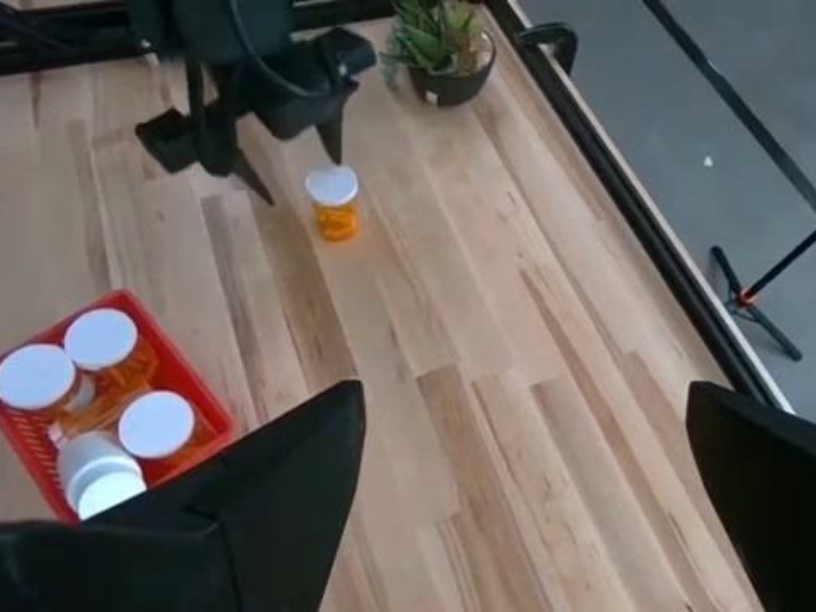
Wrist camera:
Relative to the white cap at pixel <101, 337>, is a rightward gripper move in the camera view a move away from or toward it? away from
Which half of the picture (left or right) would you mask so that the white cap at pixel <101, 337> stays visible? right
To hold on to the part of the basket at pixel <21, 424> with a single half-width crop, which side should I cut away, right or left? right
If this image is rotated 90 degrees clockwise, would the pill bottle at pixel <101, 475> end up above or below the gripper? above
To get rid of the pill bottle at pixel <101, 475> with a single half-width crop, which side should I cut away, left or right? left
